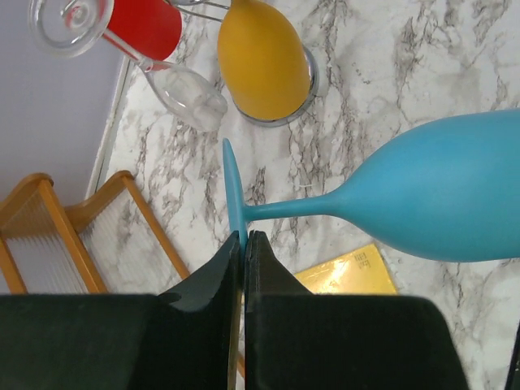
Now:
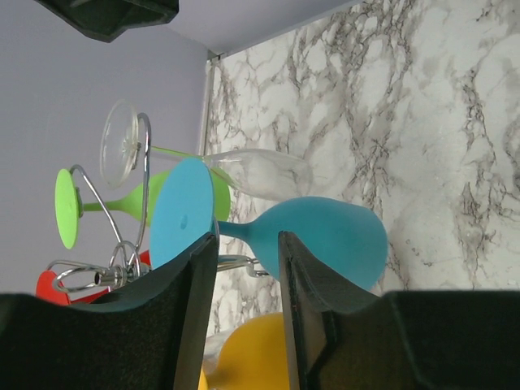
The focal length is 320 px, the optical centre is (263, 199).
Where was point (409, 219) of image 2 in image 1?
[358, 46]
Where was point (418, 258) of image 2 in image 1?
[359, 78]
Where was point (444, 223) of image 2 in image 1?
[385, 49]
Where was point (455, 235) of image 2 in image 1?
[392, 59]
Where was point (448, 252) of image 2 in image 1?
[385, 72]
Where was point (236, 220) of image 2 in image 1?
[182, 46]
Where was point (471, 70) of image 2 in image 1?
out of view
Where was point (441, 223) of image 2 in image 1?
[384, 49]
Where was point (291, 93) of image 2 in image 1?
out of view
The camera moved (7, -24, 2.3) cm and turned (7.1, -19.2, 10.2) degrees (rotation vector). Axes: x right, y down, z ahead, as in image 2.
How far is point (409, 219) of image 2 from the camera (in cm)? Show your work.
In image 1: (358, 46)
Lens distortion: small
With the camera's turn undone = (358, 46) rotated by (-7.1, 19.2, -10.2) degrees = (452, 47)
Parallax in y = 47 - 219 = -172 px
Pixels from centre = 47 - 199 = -152 px
Depth = (focal length × move down - pixels from centre × move ahead) / parallax = (320 × (-24) - (-152) × 2.3) / (-172) = (-7680 - (-349.6)) / (-172) = -7330.4 / (-172) = 42.6 cm
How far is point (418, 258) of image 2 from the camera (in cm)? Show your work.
In image 1: (359, 78)
Lens distortion: small
With the camera's turn undone = (359, 78) rotated by (-7.1, 19.2, -10.2) degrees = (462, 79)
Parallax in y = 79 - 258 = -179 px
Pixels from centre = 79 - 199 = -120 px
Depth = (focal length × move down - pixels from centre × move ahead) / parallax = (320 × (-24) - (-120) × 2.3) / (-179) = (-7680 - (-276)) / (-179) = -7404 / (-179) = 41.4 cm
